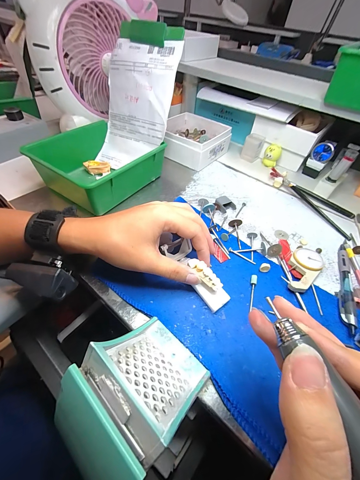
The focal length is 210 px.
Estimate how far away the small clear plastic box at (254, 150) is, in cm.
47.3
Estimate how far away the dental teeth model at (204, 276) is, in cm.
23.3
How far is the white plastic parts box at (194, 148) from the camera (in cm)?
46.3
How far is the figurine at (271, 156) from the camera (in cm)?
44.8
